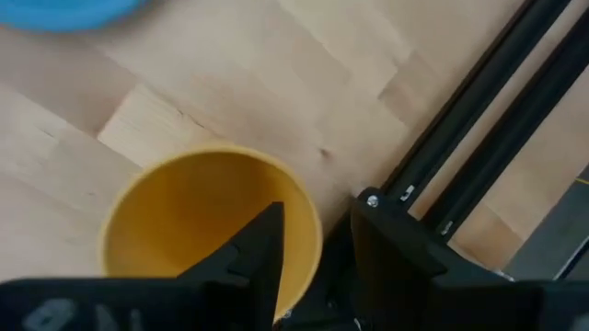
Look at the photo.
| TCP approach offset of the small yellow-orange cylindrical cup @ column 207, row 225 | 86 mm |
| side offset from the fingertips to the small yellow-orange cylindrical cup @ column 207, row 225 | 72 mm left |
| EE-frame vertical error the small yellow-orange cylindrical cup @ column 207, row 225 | 58 mm down |
